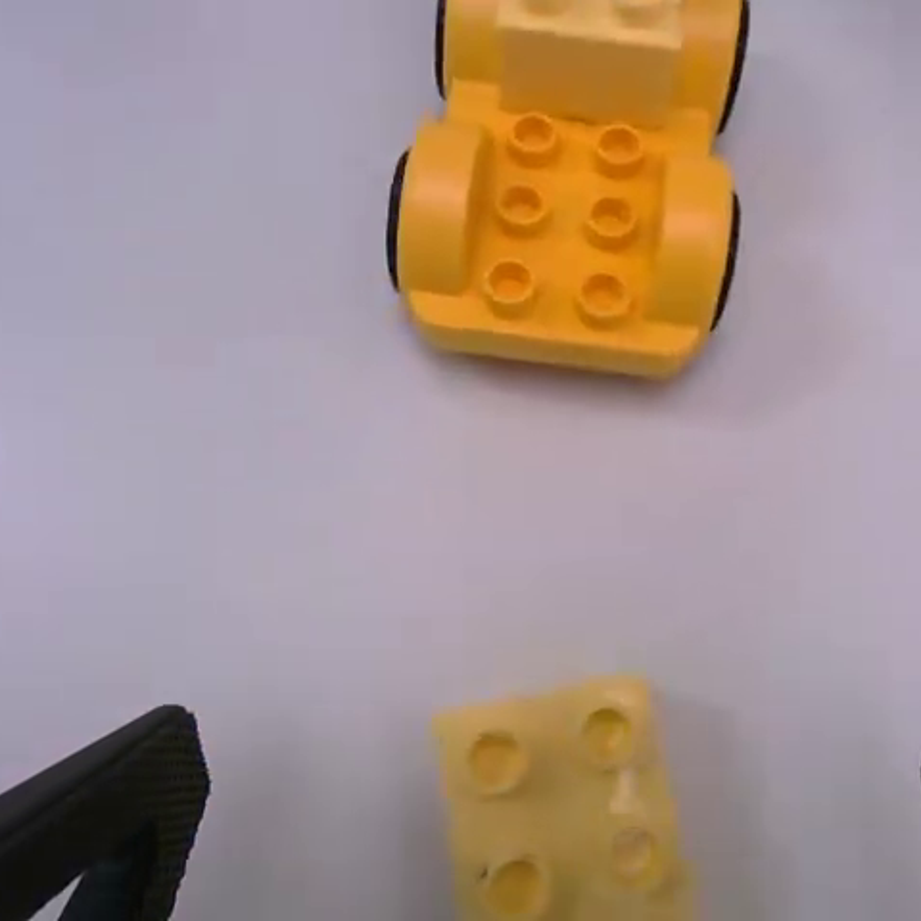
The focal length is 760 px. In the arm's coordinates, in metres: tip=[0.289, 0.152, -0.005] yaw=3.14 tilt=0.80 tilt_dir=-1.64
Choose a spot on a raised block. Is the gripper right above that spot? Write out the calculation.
Raised block: pixel (593, 66)
Going straight down, the gripper lands at: (556, 744)
Error right in the image: about 0.007 m
Error up in the image: about 0.113 m
Image right, in the arm's axes = (cos(yaw), sin(yaw)) = (cos(3.14), sin(3.14)) = (-1.000, 0.002)
Image up, in the arm's axes = (-sin(yaw), cos(yaw)) = (-0.002, -1.000)
Move = error right * image right + error up * image up = 0.007 * (-1.000, 0.002) + 0.113 * (-0.002, -1.000) = (-0.007, -0.113) m
Target = tip + move = (0.289, 0.152) + (-0.007, -0.113) = (0.282, 0.039) m
Length of the move = sqrt((-0.007)^2 + (-0.113)^2) = 0.113 m
Lined up (within 0.02 m)? 0.113 >= 0.02, so no
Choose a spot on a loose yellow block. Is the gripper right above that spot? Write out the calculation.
Loose yellow block: pixel (565, 808)
Going straight down, the gripper lands at: (556, 744)
Error right in the image: about 0.001 m
Error up in the image: about -0.008 m
Image right, in the arm's axes = (cos(yaw), sin(yaw)) = (cos(3.14), sin(3.14)) = (-1.000, 0.002)
Image up, in the arm's axes = (-sin(yaw), cos(yaw)) = (-0.002, -1.000)
Move = error right * image right + error up * image up = 0.001 * (-1.000, 0.002) + (-0.008) * (-0.002, -1.000) = (-0.001, 0.008) m
Target = tip + move = (0.289, 0.152) + (-0.001, 0.008) = (0.288, 0.160) m
Length of the move = sqrt((-0.001)^2 + 0.008^2) = 0.008 m
Lined up (within 0.02 m)? 0.008 < 0.02, so yes
